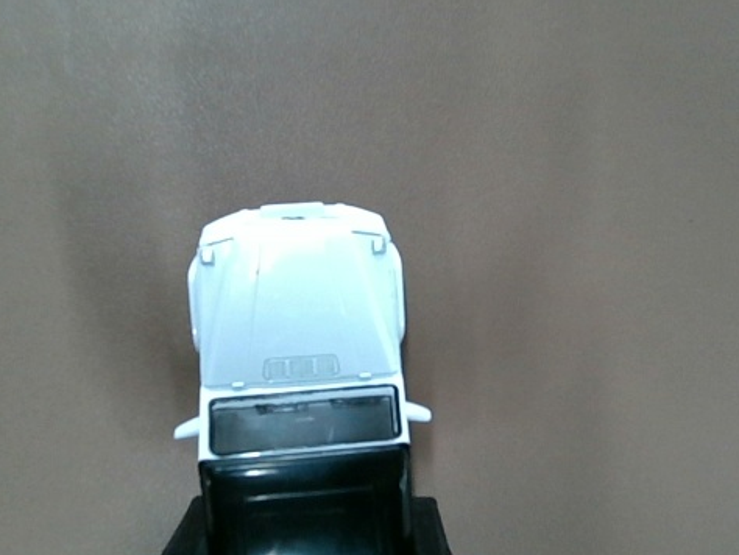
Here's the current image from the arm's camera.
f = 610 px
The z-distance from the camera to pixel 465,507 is 18 cm.
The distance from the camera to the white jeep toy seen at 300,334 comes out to 13 cm.
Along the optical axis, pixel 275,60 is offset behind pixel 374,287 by 3 cm.
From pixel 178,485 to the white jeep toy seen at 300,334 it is 7 cm.
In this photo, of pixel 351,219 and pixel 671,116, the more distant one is pixel 671,116.
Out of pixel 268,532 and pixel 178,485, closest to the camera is pixel 268,532.
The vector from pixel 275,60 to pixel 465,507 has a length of 14 cm.
